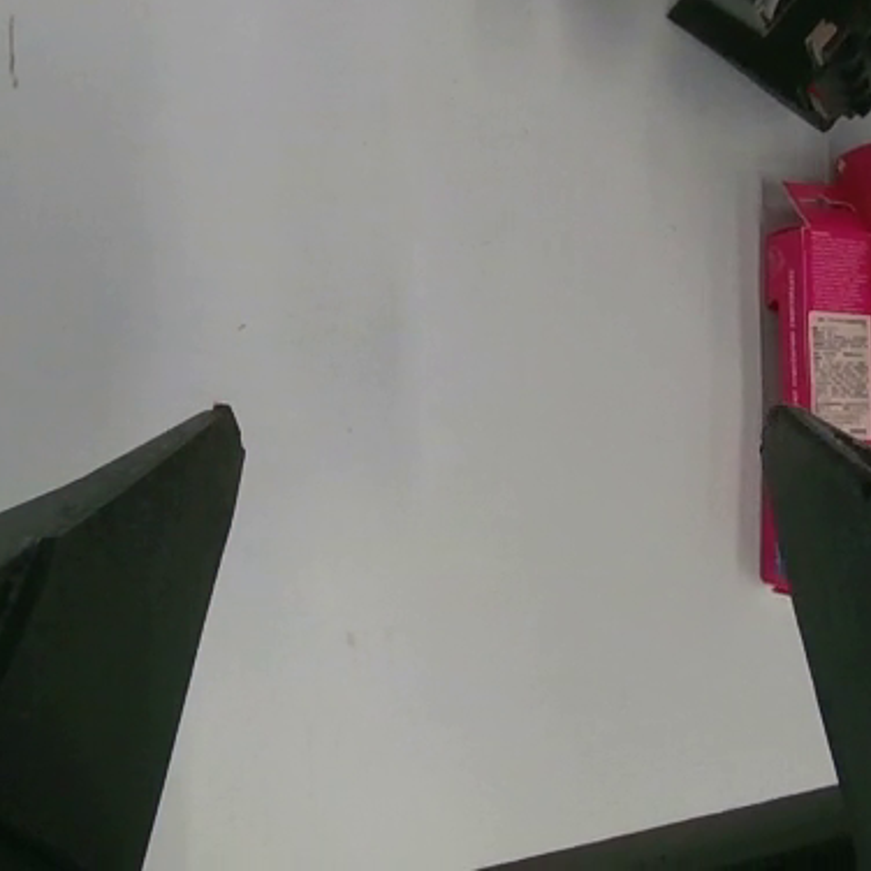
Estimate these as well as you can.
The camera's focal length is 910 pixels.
| axial distance tip to the pink carton located at (816, 262) (centimeters) | 18 |
| the pink carton located at (816, 262) horizontal side vs hand | right |
